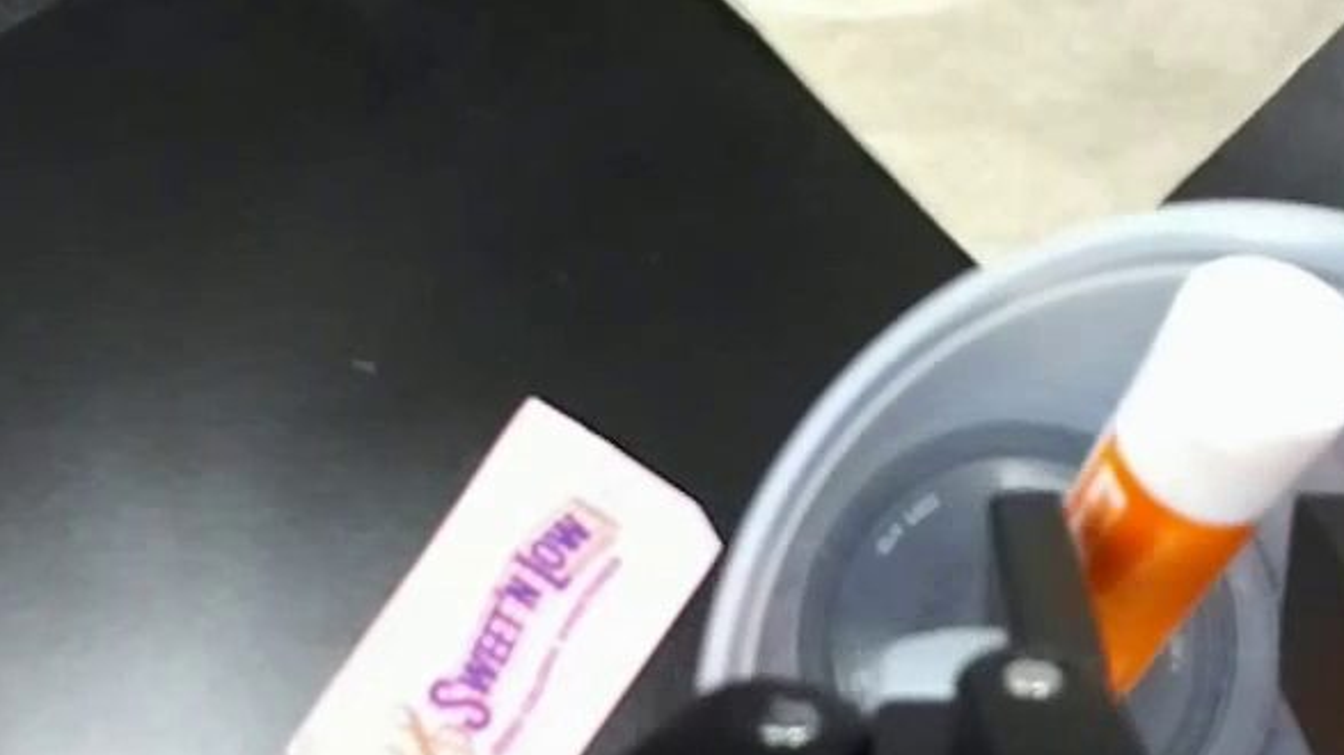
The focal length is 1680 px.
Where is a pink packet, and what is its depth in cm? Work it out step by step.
Position in the image: (559, 568)
Endpoints: (407, 574), (607, 711)
Apparent size = sqrt((607 - 407)**2 + (711 - 574)**2) = 242 px
Actual size ~ 3.5 cm
Depth = focal length * actual size / apparent size = 1680 * 3.5 / 242 = 24.3 cm
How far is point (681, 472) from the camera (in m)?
0.245
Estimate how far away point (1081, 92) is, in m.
0.254
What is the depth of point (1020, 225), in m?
0.251
